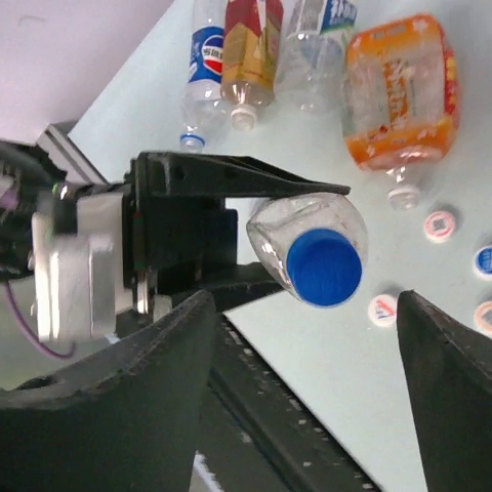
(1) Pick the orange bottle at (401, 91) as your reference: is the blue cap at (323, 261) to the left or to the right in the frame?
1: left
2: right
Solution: 1
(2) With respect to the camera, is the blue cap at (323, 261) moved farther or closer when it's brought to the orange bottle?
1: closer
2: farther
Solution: 2
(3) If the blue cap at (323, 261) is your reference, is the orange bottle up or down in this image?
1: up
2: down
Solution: 1
